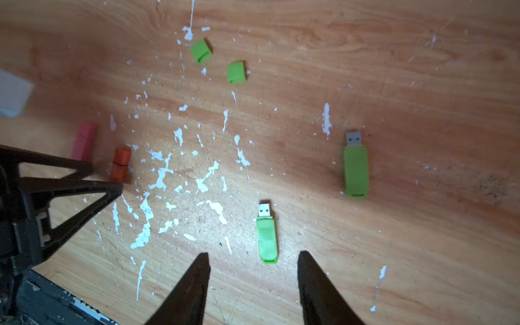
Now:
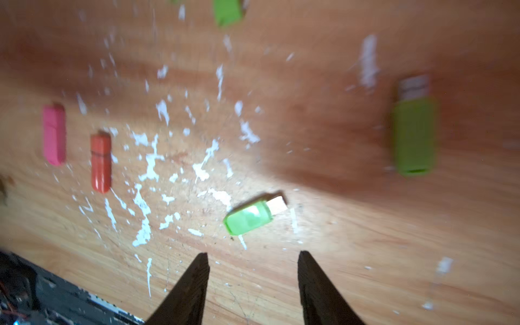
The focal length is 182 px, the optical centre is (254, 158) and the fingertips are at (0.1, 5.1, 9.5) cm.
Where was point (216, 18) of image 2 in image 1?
[228, 78]
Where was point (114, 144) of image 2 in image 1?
[133, 157]
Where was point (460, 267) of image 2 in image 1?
[394, 274]
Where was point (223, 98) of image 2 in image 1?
[226, 131]
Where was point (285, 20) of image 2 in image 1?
[274, 86]
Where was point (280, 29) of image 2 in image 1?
[270, 91]
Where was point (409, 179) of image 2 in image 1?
[354, 201]
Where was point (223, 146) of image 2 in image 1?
[222, 167]
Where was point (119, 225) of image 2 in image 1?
[121, 228]
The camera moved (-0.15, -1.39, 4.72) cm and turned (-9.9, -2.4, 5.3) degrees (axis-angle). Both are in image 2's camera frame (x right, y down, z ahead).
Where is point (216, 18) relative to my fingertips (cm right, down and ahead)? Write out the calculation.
In image 1: (228, 78)
Lens distortion: small, but non-square pixels can throw off triangulation
Depth ~ 13.4 cm
Right of the camera ~ -2.8 cm
Down from the camera ~ -9.6 cm
From the fingertips = (right, down, depth) - fingertips = (-2.8, -9.6, 13.4) - (0.1, 5.1, 9.5) = (-2.9, -14.7, 3.9) cm
Between the fingers? no
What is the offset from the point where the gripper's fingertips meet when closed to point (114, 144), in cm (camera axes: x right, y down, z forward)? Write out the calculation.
In image 1: (133, 157)
Lens distortion: small
With the camera's turn undone = (133, 157) rotated by (9.9, 2.4, -5.3) degrees = (141, 136)
Parallax in x = 141 - 114 = 27 px
Pixels from centre = 141 - 254 = -113 px
Depth = (focal length * move right - pixels from centre * move ahead) / parallax = (182 * (-0.15) - (-113) * 4.72) / 27 = (-27.3 - (-533.36)) / 27 = 506.06 / 27 = 18.7 cm
Right of the camera = (x - centre x) * depth / focal length = (114 - 254) * 18.7 / 182 = -14.4 cm
Down from the camera = (y - centre y) * depth / focal length = (144 - 158) * 18.7 / 182 = -1.4 cm
From the fingertips = (right, down, depth) - fingertips = (-14.4, -1.4, 18.7) - (0.1, 5.1, 9.5) = (-14.5, -6.5, 9.2) cm
Between the fingers? no
